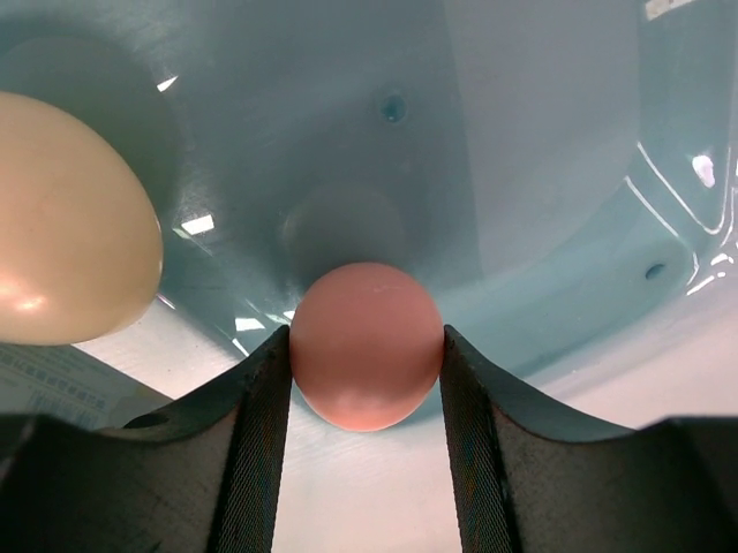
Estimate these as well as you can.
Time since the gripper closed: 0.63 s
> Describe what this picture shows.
A dark gripper holds a smooth pink-orange round object at the edge of a see-through teal container, with a cream egg-shaped object at the left.
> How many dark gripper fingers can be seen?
There are two dark gripper fingers in view.
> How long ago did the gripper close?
0.63 s ago
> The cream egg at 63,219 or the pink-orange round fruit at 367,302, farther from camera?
the pink-orange round fruit
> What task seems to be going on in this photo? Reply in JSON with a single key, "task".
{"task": "moving a pink-orange round object into or out of a teal container"}
